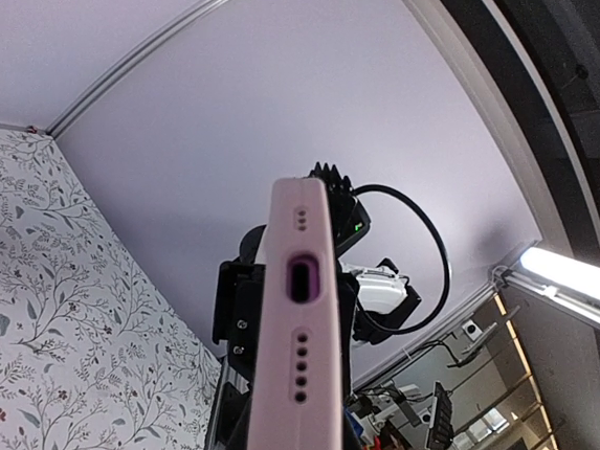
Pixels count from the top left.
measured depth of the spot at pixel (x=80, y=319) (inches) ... 18.3
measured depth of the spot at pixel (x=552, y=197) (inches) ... 95.5
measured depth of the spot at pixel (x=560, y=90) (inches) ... 75.4
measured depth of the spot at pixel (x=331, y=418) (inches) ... 2.1
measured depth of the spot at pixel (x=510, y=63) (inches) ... 80.2
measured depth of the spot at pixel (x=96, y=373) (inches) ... 16.7
